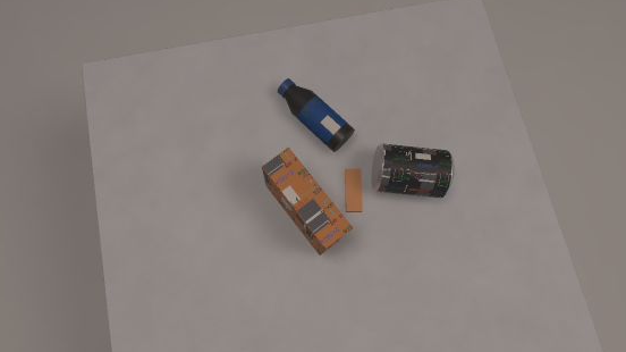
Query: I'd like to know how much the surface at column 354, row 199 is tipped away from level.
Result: 0 deg.
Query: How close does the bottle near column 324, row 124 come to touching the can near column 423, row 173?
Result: 45 millimetres.
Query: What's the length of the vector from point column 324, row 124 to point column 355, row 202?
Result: 133 millimetres.
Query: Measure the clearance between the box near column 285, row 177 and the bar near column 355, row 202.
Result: 30 millimetres.
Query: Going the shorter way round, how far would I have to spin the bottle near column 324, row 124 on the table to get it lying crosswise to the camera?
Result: 44 deg.
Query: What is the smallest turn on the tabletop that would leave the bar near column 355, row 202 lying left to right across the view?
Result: 89 deg.
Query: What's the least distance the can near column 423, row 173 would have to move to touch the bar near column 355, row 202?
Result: 16 millimetres.
